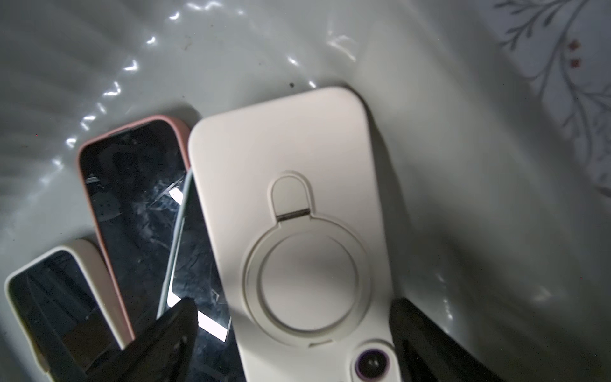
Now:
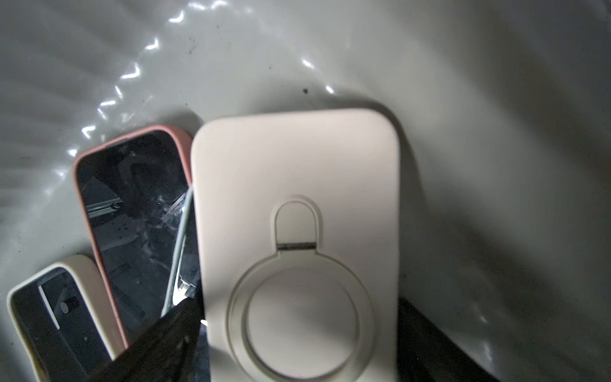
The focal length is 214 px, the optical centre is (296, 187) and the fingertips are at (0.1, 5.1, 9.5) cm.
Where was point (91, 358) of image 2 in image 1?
[93, 336]
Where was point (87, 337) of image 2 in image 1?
[89, 316]
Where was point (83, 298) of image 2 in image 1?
[85, 279]
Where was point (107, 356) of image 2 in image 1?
[110, 333]
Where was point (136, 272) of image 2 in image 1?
[137, 252]
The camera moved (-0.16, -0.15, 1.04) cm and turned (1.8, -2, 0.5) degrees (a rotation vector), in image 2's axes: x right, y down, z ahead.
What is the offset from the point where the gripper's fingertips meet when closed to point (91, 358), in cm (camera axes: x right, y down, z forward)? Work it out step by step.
Same point in image 1: (93, 336)
Lens distortion: small
Corrected for the turn = (93, 336) rotated by (-1.8, 2, -0.5) degrees = (104, 343)
Parallax in y = 343 - 358 = -15 px
Pixels from centre = 343 - 187 = 156 px
Depth = (focal length * move down - pixels from centre * move ahead) / parallax = (214 * (-0.15) - 156 * 1.04) / (-15) = (-32.1 - 162.24) / (-15) = -194.34 / (-15) = 13.0 cm
Right of the camera: about -12.5 cm
Down from the camera: about 9.7 cm
From the fingertips = (right, down, depth) - fingertips = (-12.5, 9.7, 13.0) - (0.1, 5.1, 9.5) = (-12.6, 4.6, 3.5) cm
Between the fingers? no
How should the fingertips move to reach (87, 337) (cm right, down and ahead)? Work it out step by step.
Same point in image 1: (89, 316)
Lens distortion: small
Corrected for the turn = (89, 316) rotated by (-1.8, 2, -0.5) degrees = (100, 323)
Parallax in y = 323 - 337 = -14 px
Pixels from centre = 323 - 187 = 136 px
Depth = (focal length * move down - pixels from centre * move ahead) / parallax = (214 * (-0.15) - 136 * 1.04) / (-14) = (-32.1 - 141.44) / (-14) = -173.54 / (-14) = 12.4 cm
Right of the camera: about -12.1 cm
Down from the camera: about 8.2 cm
From the fingertips = (right, down, depth) - fingertips = (-12.1, 8.2, 12.4) - (0.1, 5.1, 9.5) = (-12.2, 3.1, 2.9) cm
Between the fingers? no
